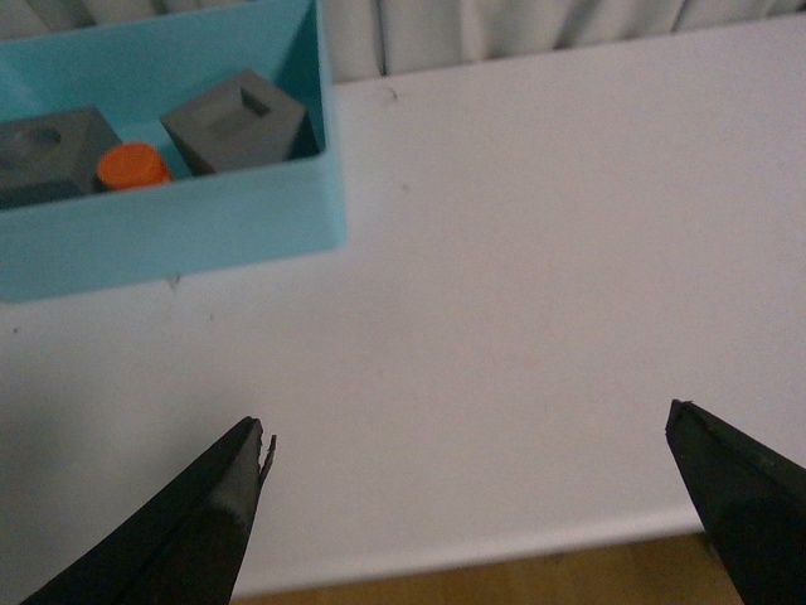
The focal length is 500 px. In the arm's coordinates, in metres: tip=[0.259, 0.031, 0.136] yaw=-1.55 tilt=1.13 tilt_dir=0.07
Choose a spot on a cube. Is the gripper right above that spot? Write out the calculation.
Cube: pixel (244, 122)
Spot straight below the gripper: (455, 573)
Error right in the image: about -0.154 m
Error up in the image: about 0.315 m
Image right, in the arm's axes = (cos(yaw), sin(yaw)) = (cos(-1.55), sin(-1.55)) = (0.021, -1.000)
Image up, in the arm's axes = (-sin(yaw), cos(yaw)) = (1.000, 0.021)
Move = error right * image right + error up * image up = -0.154 * (0.021, -1.000) + 0.315 * (1.000, 0.021) = (0.312, 0.161) m
Goal = tip + move = (0.259, 0.031) + (0.312, 0.161) = (0.571, 0.192) m
Length of the move = sqrt(0.312^2 + 0.161^2) = 0.351 m
Lined up (within 0.02 m)? 0.351 >= 0.02, so no
